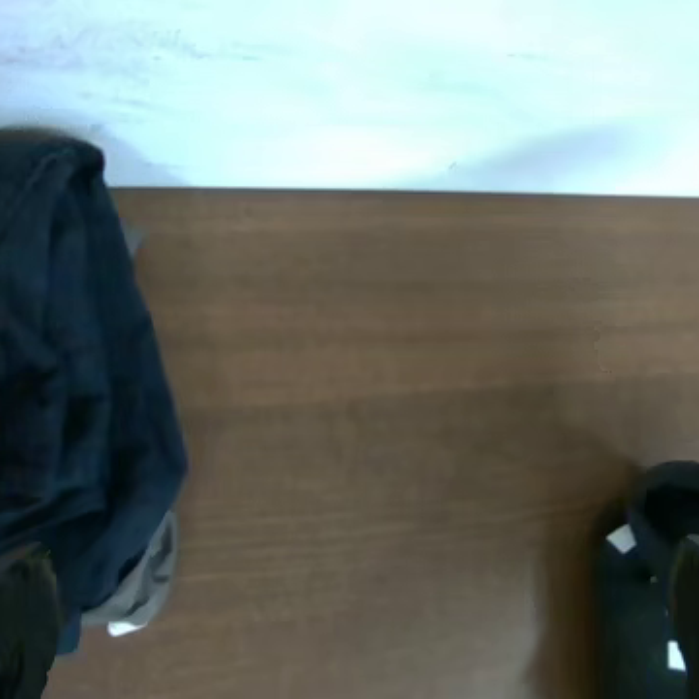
**Question:** Along the gripper's pointing direction, would the dark cloth at x=66, y=484 lie beyond a 3 inches advance? Answer yes or no.
**Answer:** Yes.

**Question:** Is the dark cloth at x=66, y=484 leftward or rightward of the gripper? Tell me briefly.
**Answer:** Going by the photo, left.

